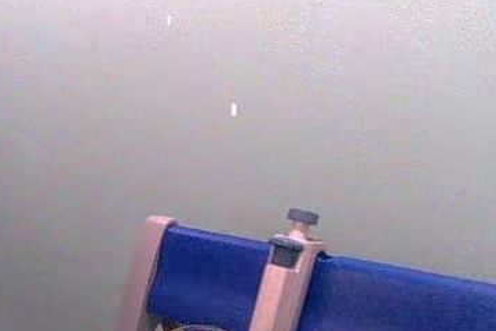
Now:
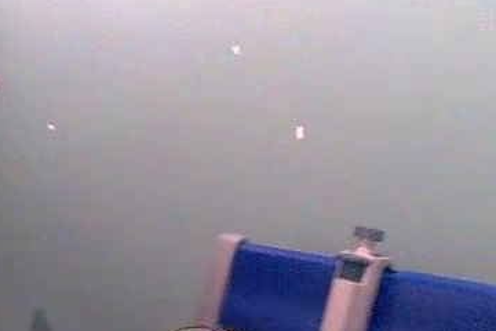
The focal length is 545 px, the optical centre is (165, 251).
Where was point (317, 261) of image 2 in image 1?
[249, 245]
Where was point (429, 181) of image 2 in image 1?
[364, 163]
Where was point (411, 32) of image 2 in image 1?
[349, 7]
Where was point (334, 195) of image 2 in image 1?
[268, 176]
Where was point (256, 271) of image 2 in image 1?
[187, 255]
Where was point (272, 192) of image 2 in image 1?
[204, 173]
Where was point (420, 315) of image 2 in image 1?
[355, 302]
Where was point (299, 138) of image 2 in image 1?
[233, 116]
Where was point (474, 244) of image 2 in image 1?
[407, 229]
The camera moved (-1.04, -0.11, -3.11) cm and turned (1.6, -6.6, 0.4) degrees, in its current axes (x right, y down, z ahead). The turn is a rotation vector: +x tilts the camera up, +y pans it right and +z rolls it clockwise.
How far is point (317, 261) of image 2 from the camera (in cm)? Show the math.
In image 1: (249, 245)
Lens distortion: small
With the camera's turn undone = (249, 245) rotated by (-1.6, 6.6, -0.4) degrees = (315, 259)
Parallax in x = 315 - 317 = -2 px, too small to triangulate
Depth by eye: about 38.7 cm
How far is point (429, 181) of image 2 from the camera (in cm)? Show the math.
In image 1: (364, 163)
Lens distortion: small
With the camera's turn undone = (364, 163) rotated by (-1.6, 6.6, -0.4) degrees = (437, 173)
Parallax in x = 437 - 429 = 8 px, too small to triangulate
Depth by eye: about 43.0 cm
